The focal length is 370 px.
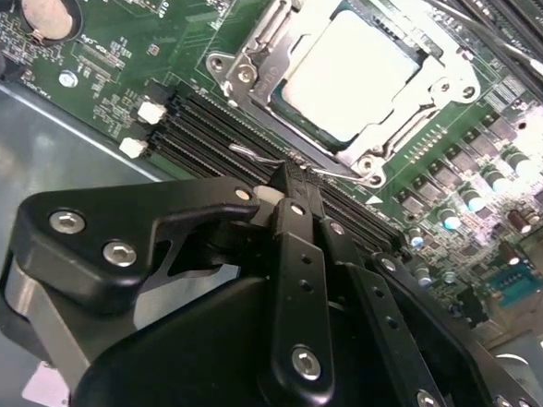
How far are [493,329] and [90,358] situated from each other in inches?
8.57

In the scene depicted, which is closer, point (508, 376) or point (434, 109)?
point (508, 376)

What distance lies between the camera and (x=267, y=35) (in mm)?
145

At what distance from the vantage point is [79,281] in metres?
0.065

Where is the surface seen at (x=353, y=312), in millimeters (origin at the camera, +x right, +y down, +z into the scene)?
(20, 26, 89)

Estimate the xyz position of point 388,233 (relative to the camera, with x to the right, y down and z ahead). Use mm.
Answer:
(64, 17, 200)

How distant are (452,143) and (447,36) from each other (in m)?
0.049

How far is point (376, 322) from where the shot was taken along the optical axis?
0.265 ft

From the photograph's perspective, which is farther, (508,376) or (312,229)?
(312,229)

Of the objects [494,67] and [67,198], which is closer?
[67,198]

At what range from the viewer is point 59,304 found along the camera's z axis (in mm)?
66

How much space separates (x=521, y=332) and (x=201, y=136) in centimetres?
20.1

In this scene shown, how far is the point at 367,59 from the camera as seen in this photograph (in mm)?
146

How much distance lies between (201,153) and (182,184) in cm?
8.1

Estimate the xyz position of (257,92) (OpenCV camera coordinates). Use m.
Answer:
(-0.006, -0.048, 0.157)

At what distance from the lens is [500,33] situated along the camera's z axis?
0.469ft

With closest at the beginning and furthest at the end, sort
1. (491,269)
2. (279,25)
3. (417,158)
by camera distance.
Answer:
(279,25) → (417,158) → (491,269)

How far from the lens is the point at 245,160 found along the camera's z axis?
18.0cm

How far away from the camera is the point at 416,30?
14.3 centimetres

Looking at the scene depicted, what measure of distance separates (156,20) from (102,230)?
112 millimetres

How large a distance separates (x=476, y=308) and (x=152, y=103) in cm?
20.6

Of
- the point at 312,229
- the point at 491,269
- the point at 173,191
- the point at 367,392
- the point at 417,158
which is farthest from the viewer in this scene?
the point at 491,269

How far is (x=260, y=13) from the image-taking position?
0.478ft
